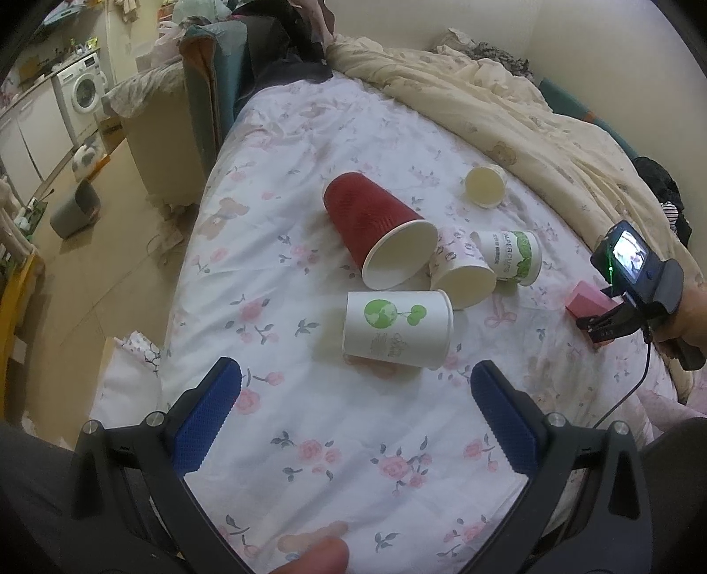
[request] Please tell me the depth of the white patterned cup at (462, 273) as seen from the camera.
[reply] ~245 mm
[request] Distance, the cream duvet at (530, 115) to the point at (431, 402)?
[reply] ~953 mm
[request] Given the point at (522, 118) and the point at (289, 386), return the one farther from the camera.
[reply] the point at (522, 118)
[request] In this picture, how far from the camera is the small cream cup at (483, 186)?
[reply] ~387 mm
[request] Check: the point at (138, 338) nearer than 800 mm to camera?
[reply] yes
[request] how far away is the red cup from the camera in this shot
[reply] ~236 mm
